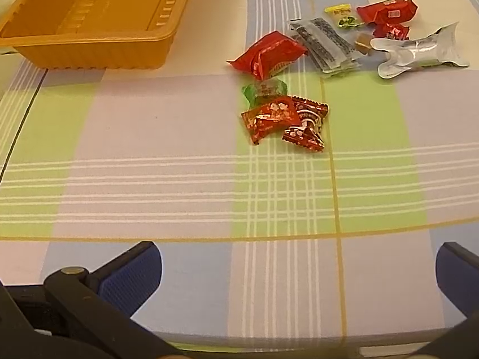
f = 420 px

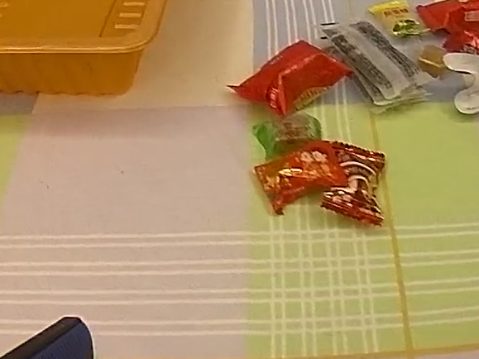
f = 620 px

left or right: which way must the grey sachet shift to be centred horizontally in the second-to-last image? left
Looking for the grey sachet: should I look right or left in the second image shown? right
